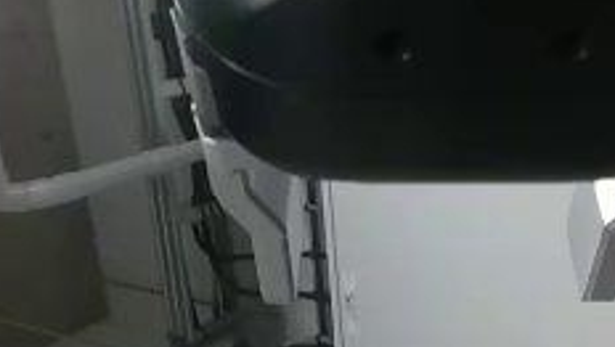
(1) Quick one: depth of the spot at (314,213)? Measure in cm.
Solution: 192.8 cm.
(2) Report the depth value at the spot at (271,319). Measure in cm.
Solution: 210.5 cm.
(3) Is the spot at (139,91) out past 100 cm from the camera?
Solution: Yes.
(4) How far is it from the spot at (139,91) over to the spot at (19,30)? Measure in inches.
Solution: 27.2 in.
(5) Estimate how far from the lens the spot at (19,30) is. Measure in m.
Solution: 2.336 m.
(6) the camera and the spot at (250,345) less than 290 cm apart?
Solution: Yes.
